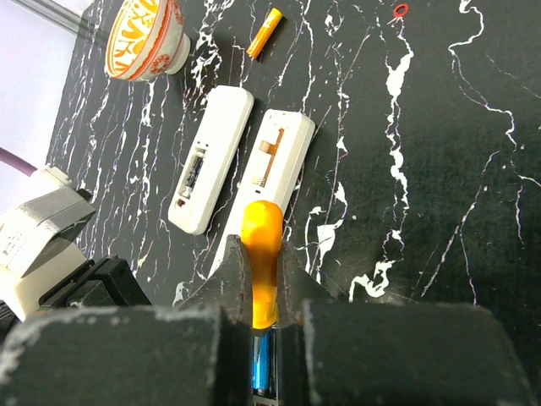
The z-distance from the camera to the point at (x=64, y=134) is 24.6 in.
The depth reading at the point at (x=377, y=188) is 7.8 in.
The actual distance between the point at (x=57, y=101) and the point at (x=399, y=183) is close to 31.0 in.
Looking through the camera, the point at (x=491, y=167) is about 6.4 in away.
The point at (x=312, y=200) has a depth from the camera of 8.9 in.
